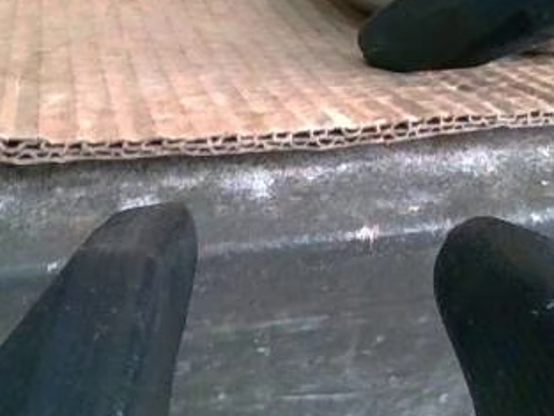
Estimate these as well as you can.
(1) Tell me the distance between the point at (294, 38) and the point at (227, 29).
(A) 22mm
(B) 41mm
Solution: A
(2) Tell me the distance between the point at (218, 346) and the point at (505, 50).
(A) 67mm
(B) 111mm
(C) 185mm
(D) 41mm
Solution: B
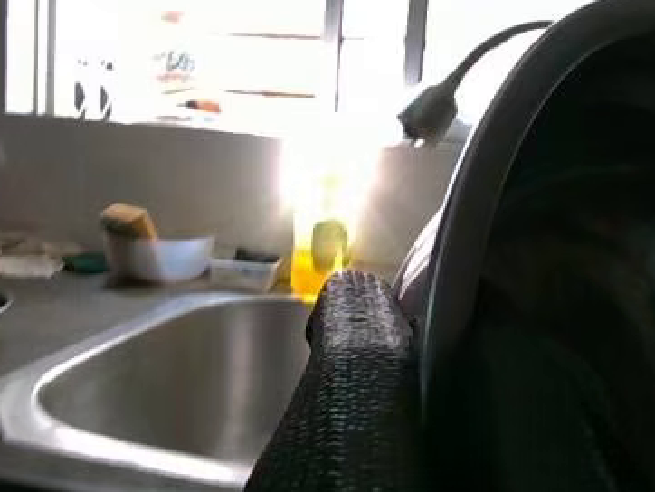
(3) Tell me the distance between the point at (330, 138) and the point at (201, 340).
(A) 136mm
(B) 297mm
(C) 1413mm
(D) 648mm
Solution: B
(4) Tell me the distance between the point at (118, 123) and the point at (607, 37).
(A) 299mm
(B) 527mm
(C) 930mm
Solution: C
